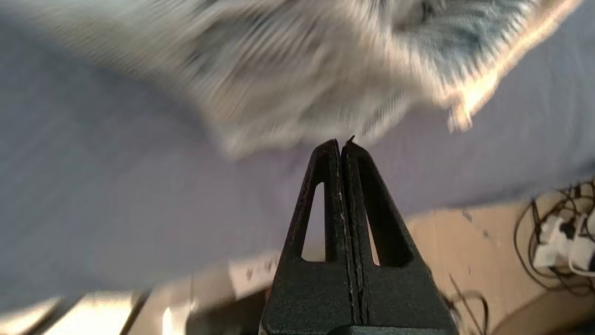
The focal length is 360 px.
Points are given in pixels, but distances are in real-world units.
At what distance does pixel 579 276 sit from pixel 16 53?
4.901ft

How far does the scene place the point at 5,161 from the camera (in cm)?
18.0

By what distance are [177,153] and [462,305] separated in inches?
41.43

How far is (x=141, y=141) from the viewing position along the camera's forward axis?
0.202 meters

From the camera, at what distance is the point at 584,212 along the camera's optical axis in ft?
3.619

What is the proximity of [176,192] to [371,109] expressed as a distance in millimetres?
126

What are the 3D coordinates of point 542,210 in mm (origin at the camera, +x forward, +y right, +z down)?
(1050, 737, 130)

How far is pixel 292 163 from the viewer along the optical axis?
0.753 ft

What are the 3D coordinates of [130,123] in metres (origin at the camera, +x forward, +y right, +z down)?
(0.198, -0.091, -0.024)

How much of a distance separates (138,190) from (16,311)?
0.097 meters

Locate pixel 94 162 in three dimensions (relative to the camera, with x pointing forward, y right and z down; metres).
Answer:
(0.195, -0.108, -0.003)

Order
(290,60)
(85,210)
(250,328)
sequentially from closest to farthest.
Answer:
(290,60), (85,210), (250,328)

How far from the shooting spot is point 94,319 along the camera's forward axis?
0.684m

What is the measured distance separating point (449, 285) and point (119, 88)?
1.021m

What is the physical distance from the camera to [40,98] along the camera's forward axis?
183mm

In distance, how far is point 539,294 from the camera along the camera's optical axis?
1099mm

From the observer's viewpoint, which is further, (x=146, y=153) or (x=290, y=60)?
(x=146, y=153)

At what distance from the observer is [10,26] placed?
17.7 centimetres

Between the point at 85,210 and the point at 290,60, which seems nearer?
the point at 290,60

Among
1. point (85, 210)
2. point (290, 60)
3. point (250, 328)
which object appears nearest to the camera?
point (290, 60)

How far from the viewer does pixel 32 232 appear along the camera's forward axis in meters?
0.190

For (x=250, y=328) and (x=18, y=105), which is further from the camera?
(x=250, y=328)

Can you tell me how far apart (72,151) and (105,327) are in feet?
2.110
